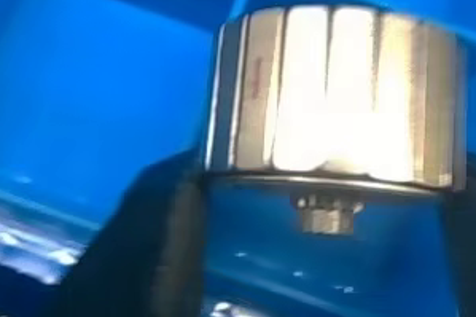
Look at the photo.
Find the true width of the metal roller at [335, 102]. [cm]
About 4 centimetres.
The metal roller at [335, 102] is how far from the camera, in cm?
About 9 centimetres.
